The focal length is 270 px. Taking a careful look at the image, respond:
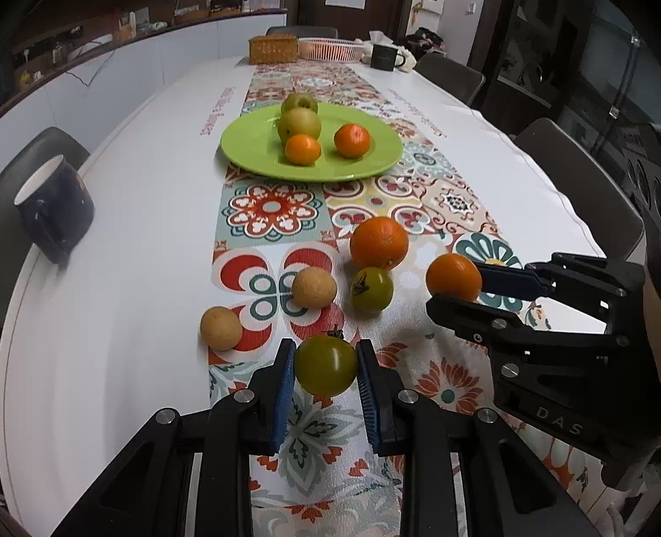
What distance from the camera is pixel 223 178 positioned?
254 millimetres

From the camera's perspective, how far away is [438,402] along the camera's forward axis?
145mm

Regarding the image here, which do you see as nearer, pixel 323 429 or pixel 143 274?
pixel 323 429

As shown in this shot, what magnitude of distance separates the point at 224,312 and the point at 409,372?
12.0 centimetres

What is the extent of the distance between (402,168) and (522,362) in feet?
0.883

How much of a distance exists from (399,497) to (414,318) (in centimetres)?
12.2

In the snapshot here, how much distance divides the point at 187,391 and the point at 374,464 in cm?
12.0

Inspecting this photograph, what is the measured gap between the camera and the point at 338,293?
0.185 m

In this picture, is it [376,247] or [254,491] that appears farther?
[376,247]

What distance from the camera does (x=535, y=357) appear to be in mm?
78

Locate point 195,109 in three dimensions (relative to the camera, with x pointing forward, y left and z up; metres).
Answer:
(0.388, 0.251, 0.304)

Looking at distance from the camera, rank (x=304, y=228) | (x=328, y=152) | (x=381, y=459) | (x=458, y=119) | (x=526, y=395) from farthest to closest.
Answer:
(x=458, y=119) > (x=328, y=152) > (x=304, y=228) > (x=381, y=459) > (x=526, y=395)

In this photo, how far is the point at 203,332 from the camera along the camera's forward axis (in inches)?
5.43

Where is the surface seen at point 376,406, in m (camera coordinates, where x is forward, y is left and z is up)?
(0.070, -0.014, -0.040)

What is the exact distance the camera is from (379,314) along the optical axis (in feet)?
0.586

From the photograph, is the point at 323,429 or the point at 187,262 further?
the point at 187,262

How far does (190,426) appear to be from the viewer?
2.36 inches

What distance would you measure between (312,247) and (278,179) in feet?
0.323

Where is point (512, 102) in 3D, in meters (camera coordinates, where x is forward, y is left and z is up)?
(1.492, -1.516, 1.397)

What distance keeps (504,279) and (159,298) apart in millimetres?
233

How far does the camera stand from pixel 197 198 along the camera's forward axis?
232 millimetres

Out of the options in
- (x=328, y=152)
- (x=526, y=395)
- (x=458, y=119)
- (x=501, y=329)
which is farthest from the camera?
(x=458, y=119)

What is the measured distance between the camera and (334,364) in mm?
101
